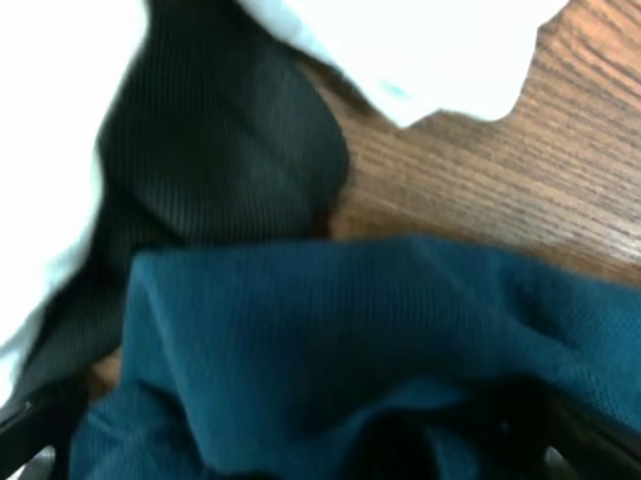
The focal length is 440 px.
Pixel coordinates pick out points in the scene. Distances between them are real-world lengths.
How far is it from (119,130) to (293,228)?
0.127 feet

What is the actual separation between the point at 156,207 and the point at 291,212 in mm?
27

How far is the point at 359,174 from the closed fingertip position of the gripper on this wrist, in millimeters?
51

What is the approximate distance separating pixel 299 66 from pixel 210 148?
0.026 meters

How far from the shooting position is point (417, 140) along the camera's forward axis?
0.098 meters

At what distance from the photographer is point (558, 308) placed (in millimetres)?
98

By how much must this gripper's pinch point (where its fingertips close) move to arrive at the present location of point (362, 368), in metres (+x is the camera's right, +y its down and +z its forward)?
(0.013, -0.008, -0.009)

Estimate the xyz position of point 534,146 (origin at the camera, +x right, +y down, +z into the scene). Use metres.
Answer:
(0.050, -0.022, 0.102)

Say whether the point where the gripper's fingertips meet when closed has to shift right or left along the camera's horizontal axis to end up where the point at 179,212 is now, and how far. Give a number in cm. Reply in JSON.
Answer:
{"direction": "left", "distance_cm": 2.3}

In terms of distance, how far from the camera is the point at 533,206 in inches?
4.14

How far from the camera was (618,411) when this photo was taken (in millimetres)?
93

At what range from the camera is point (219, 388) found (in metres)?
0.080

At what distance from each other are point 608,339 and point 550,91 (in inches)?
2.22

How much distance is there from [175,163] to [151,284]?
0.078 ft

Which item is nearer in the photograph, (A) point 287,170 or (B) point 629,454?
(B) point 629,454

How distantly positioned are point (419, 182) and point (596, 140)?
0.044 m

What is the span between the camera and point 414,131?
0.319 feet

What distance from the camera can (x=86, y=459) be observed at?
88mm

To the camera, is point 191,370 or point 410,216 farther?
point 410,216

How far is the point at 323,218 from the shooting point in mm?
98

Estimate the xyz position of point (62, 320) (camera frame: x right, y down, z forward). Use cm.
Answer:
(-5.4, 1.7, 8.8)

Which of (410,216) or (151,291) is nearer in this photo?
(151,291)

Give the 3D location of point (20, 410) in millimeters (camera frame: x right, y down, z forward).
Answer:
(-52, 29, 72)

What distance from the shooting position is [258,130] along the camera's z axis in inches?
3.41
